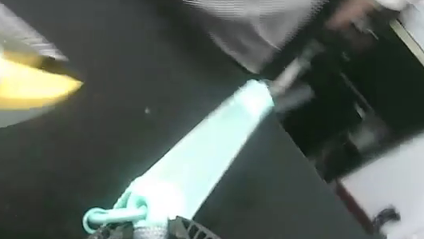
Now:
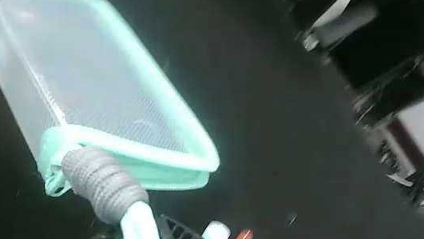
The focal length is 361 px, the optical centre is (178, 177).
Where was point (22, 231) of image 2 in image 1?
out of view
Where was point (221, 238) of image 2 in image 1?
out of view
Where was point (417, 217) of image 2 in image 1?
out of view
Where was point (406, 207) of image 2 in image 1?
out of view
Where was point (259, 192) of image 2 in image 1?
[239, 220]
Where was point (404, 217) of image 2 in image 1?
out of view
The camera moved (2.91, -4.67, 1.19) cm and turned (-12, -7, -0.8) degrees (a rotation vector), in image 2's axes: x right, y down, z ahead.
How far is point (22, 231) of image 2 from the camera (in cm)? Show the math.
Same point in image 1: out of view, so can't triangulate
Depth ≈ 25.7 cm
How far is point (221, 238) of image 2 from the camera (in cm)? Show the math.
Same point in image 1: out of view, so can't triangulate
Depth ≈ 30.5 cm
